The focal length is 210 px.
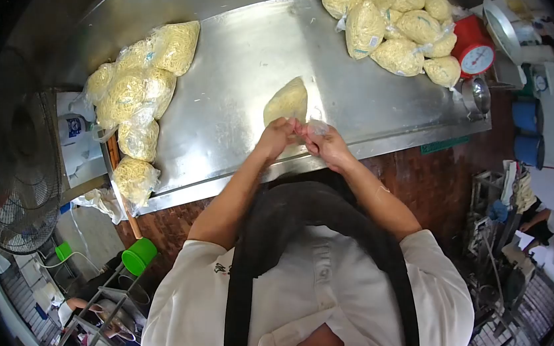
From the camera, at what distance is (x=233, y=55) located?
0.566 meters

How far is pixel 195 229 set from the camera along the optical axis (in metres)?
0.372

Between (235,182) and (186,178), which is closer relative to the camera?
(235,182)

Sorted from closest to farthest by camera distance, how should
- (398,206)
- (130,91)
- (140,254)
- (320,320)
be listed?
(320,320) < (398,206) < (130,91) < (140,254)

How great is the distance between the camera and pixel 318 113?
0.581 m

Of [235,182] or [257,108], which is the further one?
[257,108]

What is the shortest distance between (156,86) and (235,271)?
587 mm

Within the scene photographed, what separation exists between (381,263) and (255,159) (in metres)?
0.304

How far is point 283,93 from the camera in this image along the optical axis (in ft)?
1.663

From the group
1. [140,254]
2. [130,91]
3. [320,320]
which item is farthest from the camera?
[140,254]

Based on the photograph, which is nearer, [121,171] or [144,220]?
[121,171]

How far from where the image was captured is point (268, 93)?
592 mm

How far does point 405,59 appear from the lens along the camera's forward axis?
47.8 centimetres

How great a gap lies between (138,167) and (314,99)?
2.030 feet

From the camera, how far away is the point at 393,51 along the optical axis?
48.7cm

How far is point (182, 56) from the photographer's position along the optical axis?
510 mm

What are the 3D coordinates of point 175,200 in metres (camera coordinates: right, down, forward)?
(-0.357, 0.092, 0.650)

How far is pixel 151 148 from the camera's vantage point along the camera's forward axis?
0.603m

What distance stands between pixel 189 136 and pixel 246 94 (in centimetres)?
23.8

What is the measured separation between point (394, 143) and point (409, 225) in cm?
34.7

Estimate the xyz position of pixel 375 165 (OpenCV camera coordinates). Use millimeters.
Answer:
(768, -69, 1471)

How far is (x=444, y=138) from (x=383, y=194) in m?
0.489

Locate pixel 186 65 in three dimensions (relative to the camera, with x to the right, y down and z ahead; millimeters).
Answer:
(-297, -353, 555)
